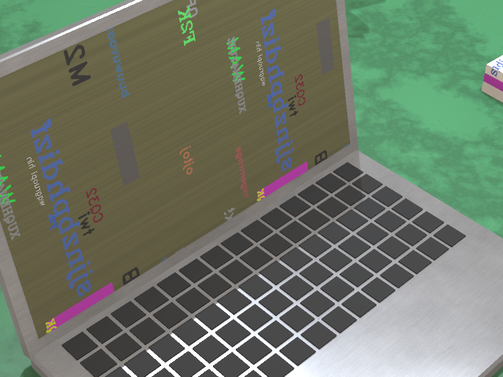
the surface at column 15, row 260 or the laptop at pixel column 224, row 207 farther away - the laptop at pixel column 224, row 207
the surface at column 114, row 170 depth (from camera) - 60.5 centimeters
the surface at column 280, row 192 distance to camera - 71.8 centimeters
